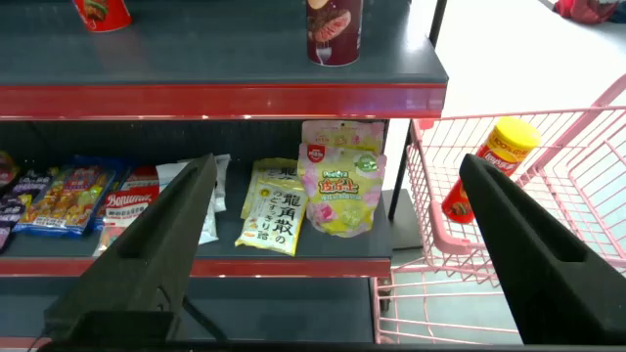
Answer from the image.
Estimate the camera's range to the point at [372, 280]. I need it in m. 1.04m, roughly.
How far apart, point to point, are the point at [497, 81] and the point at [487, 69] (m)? Best guess: 0.15m.
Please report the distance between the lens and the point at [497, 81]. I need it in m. The point at [497, 81] sits about 2.12m away.
